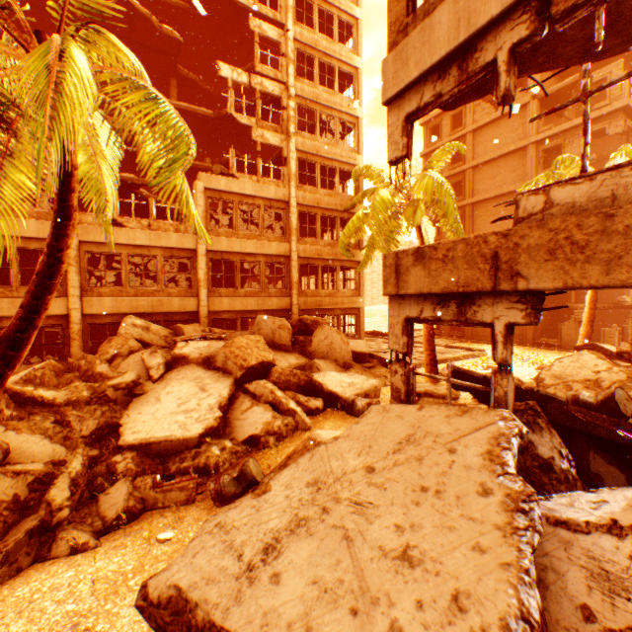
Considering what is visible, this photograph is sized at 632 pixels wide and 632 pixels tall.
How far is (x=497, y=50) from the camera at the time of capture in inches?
140

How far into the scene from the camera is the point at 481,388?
12.9ft

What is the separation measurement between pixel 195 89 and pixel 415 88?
77.8 ft

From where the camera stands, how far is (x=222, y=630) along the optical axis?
201 cm

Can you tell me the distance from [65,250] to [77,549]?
4670 mm

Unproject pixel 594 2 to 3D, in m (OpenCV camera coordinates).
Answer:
(2.53, -2.84, 2.87)

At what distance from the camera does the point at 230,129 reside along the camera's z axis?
2178cm

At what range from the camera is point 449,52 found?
13.0 feet

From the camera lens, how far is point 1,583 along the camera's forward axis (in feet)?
14.6

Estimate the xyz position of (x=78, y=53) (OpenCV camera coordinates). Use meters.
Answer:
(-2.49, -2.74, 3.31)

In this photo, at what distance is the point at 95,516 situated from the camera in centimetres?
568

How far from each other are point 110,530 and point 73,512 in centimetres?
77

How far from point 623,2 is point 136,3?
2145 cm

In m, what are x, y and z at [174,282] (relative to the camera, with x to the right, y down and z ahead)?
(-9.77, -2.28, 21.80)

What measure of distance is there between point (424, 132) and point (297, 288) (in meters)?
25.1

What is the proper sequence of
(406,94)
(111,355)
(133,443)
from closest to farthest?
(406,94) → (133,443) → (111,355)

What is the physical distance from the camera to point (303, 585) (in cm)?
208

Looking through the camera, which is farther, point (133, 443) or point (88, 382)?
point (88, 382)

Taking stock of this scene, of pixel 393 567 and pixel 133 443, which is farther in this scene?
pixel 133 443

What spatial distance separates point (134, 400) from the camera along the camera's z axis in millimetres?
8992

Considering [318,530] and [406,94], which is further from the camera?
[406,94]

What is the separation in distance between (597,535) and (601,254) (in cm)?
227

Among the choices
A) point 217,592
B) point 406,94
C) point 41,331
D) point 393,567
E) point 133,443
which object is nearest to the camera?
point 393,567
